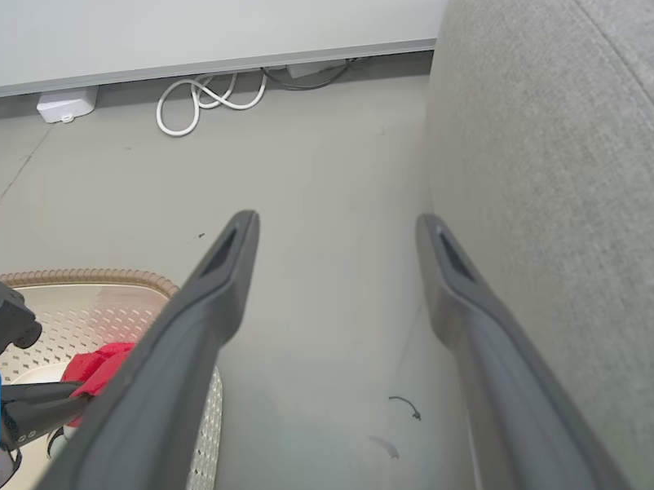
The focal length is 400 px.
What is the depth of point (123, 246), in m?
0.529
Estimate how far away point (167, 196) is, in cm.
58.0
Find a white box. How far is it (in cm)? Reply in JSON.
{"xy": [67, 107], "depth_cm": 71.1}
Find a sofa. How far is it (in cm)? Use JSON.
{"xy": [636, 117], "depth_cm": 13.4}
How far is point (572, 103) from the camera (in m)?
0.159
